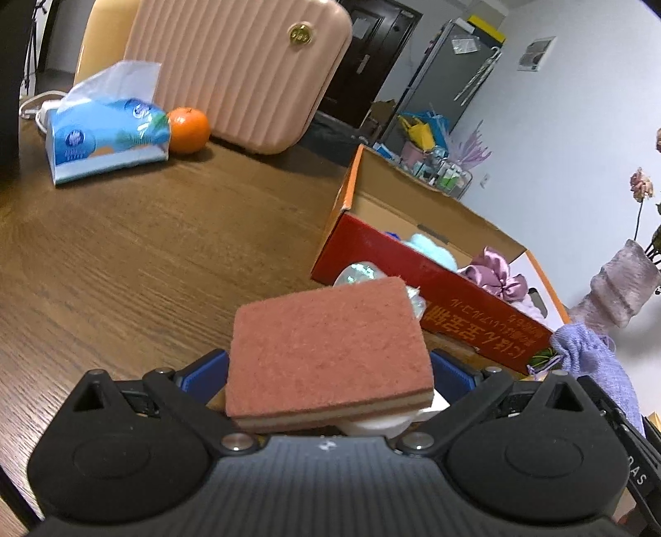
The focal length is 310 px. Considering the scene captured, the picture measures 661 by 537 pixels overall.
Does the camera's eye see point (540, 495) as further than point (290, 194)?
No

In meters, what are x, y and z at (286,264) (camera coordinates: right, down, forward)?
(-0.037, -0.011, 0.266)

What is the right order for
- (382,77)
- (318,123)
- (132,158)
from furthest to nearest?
(382,77), (318,123), (132,158)

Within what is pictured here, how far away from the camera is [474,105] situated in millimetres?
2222

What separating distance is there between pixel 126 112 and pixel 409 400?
34.3 centimetres

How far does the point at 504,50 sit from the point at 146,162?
10.125 ft

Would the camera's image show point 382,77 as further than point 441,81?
Yes

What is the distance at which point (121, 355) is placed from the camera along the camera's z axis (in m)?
0.145

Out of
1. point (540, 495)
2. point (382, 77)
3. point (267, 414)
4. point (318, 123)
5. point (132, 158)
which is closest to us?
point (540, 495)

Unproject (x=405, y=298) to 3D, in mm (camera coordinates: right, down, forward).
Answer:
(37, 10, 145)

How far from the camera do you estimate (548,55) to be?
1.212 meters

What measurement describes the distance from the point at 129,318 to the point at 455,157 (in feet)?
8.249

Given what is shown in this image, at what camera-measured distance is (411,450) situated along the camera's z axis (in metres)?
0.057

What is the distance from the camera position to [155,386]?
8.0 cm

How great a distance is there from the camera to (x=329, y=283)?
0.871 feet

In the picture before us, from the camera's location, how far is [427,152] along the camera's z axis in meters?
2.105

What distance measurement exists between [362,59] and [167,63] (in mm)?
4465

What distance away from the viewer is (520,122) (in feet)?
4.681

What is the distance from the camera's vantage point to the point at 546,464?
4.2 centimetres

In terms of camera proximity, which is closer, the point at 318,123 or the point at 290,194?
the point at 290,194

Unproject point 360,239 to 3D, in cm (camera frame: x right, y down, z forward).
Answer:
(2.4, -2.8, 23.1)

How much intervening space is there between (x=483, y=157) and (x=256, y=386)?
2.144 meters

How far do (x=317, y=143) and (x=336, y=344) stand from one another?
1.132 metres
